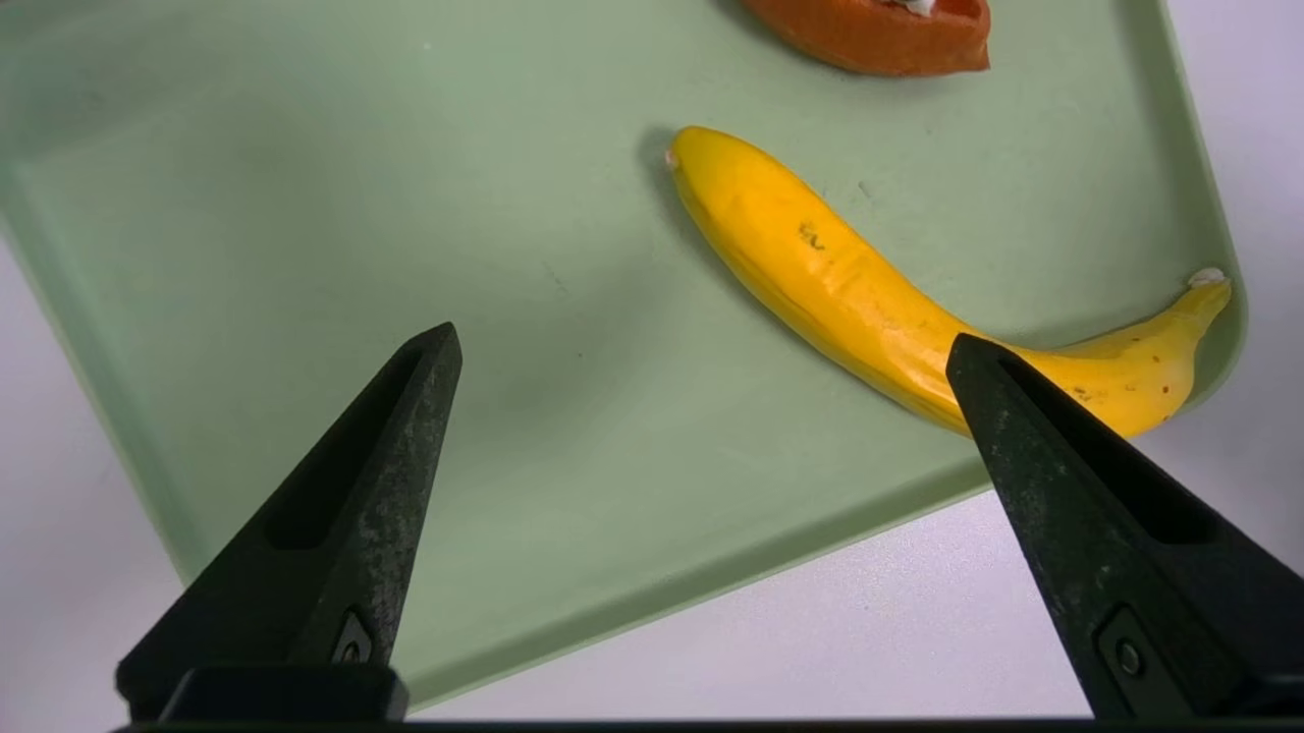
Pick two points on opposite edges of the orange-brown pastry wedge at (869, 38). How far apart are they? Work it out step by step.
Actual size ≈ 6.1 cm
Edges: (780, 38), (988, 38)
Size in the image = 988 - 780 = 208 px
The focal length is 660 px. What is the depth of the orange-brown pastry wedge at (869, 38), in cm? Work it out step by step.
Distance = focal length · actual size / size in the image = 660 · 6.1 / 208 = 19.4 cm
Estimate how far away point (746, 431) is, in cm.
23.6
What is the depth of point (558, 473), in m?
0.236
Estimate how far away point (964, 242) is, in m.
0.230
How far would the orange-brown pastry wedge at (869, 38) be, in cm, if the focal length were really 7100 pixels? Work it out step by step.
Distance = focal length · actual size / size in the image = 7100 · 6.1 / 208 = 208.2 cm
